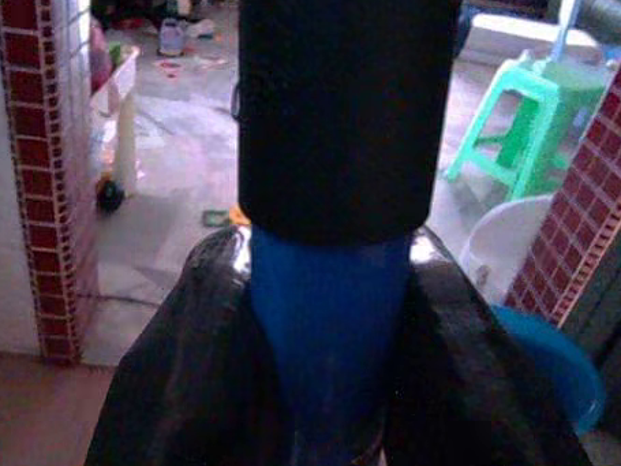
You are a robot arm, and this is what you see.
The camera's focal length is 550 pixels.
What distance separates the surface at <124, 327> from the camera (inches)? ~44 inches
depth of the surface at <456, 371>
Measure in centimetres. ~6 centimetres
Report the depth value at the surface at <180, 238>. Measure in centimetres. ~138 centimetres
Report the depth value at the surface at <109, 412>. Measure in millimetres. ~59 millimetres
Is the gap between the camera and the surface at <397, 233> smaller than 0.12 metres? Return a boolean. true
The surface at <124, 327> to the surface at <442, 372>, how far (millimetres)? ~1136 millimetres
